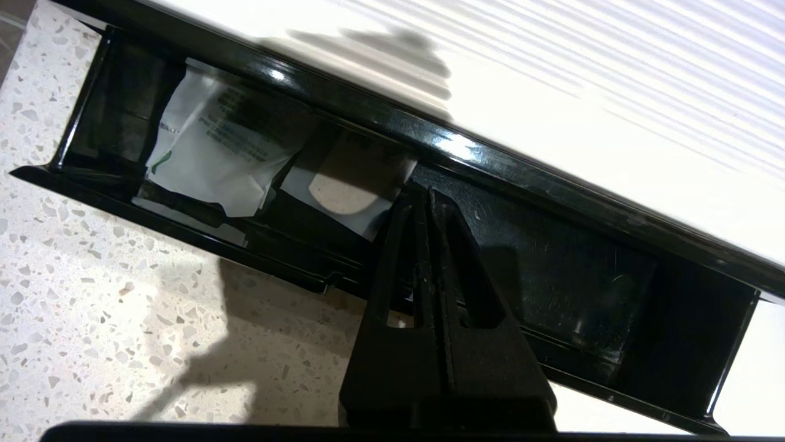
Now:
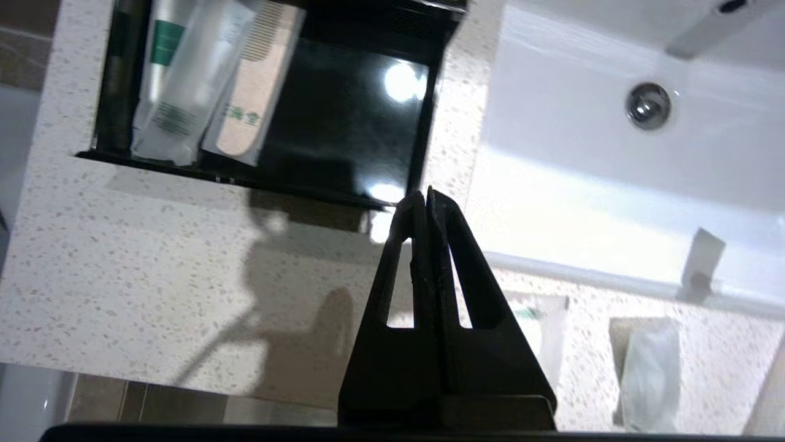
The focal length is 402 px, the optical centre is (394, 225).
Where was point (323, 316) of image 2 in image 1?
out of view
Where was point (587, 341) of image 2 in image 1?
out of view
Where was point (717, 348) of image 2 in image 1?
out of view
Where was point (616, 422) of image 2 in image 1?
out of view
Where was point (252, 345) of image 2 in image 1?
out of view
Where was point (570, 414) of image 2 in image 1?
out of view
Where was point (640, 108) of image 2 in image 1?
out of view
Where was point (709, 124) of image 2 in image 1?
out of view
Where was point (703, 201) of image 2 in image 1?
out of view
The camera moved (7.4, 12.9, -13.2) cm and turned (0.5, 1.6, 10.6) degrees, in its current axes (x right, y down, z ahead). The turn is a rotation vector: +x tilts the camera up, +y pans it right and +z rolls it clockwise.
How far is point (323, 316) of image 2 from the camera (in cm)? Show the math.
Match in image 1: out of view, so can't triangulate
Depth by eye ≈ 29.8 cm
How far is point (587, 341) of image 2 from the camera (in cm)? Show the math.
Match in image 1: out of view, so can't triangulate
Depth by eye ≈ 31.6 cm
